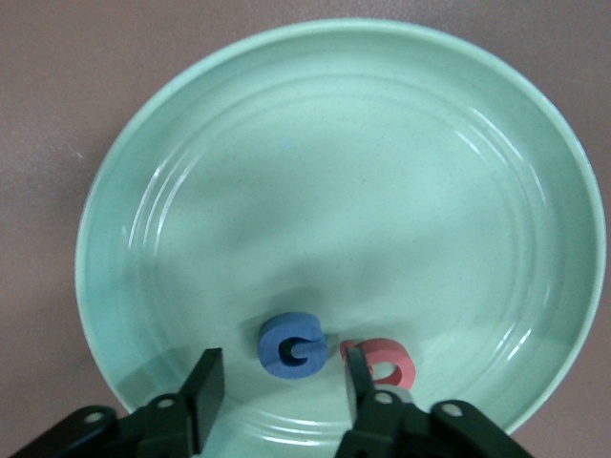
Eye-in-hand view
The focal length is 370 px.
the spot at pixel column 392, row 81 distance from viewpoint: 130 mm
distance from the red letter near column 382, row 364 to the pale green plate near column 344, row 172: 93 mm
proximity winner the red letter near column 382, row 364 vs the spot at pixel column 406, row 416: the spot at pixel column 406, row 416
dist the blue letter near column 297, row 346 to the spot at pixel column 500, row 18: 152 mm
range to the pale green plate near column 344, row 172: 146 mm
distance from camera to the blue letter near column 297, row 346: 164 mm
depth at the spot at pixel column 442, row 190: 148 mm
